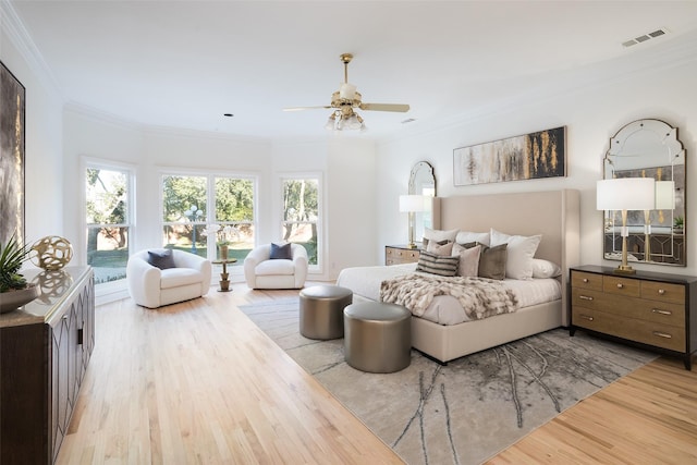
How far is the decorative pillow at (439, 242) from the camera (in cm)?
491.4
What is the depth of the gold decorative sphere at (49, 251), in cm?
275.0
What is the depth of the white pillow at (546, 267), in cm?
390.0
